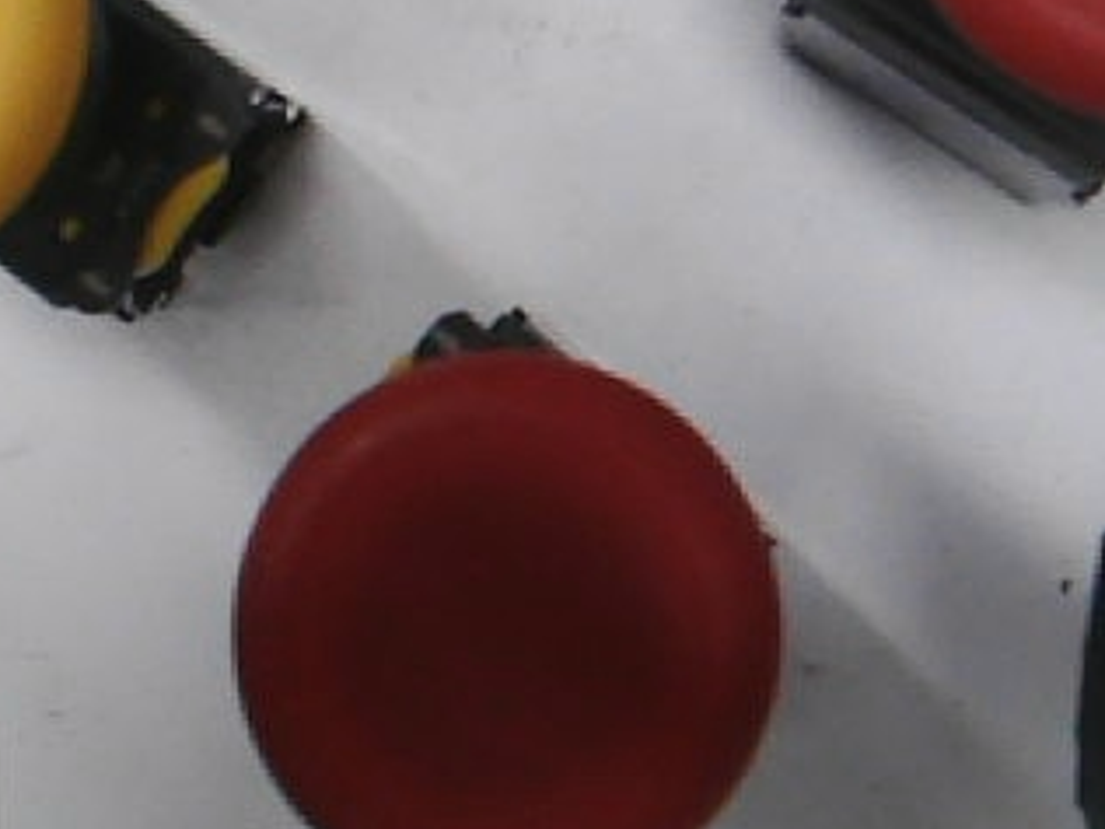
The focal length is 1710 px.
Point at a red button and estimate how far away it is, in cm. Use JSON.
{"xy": [512, 610], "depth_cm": 11.8}
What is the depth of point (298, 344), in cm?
19.5
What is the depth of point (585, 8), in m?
0.194
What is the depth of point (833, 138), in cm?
19.1
